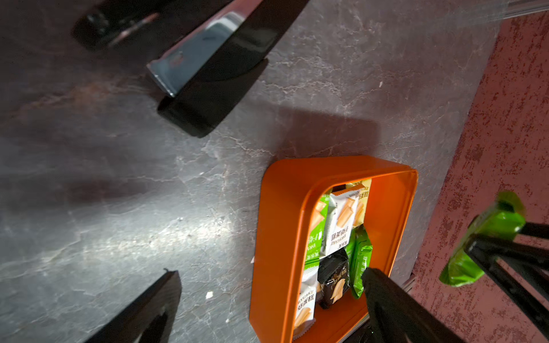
If the image centre were the origin and the x-axis pointed left, would the green packet at x=363, y=244's x value be positive or negative? -> negative
Measuring the gap starting at the gripper and ending at the green packet at x=363, y=244, which direction would the ruler point, from the camera's view, left or right? -> right
